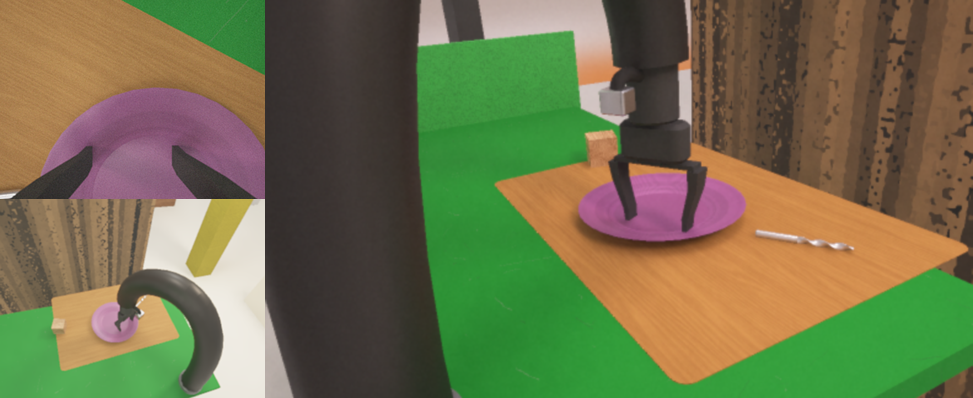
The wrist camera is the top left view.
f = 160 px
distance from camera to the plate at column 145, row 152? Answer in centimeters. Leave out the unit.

15.1

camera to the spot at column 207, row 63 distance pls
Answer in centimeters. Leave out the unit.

14.6

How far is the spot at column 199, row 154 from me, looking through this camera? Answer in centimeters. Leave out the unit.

15.0

